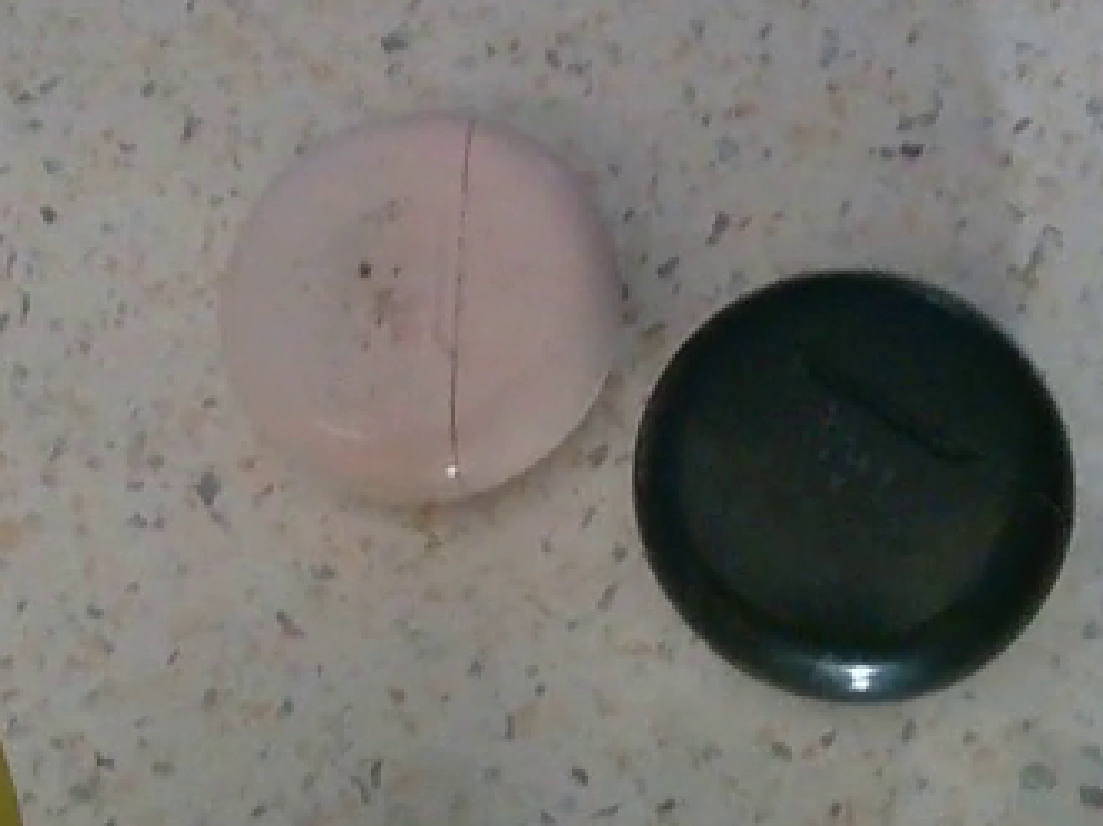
1. In a horizontally flipped copy of this image, which side of the glossy black disc at (x=857, y=483) would the pink disc at (x=422, y=309) be on, right or left?
right
2. Compared with the pink disc at (x=422, y=309), does the glossy black disc at (x=857, y=483) have more room between it and the photo's bottom edge?
no
3. Suppose the planner mirrors the frame horizontally. Which side, right or left, holds the glossy black disc at (x=857, y=483)?
left
4. Scanning upward from the bottom edge of the image, which of the pink disc at (x=422, y=309) or the glossy black disc at (x=857, y=483) do you hit first?
the glossy black disc
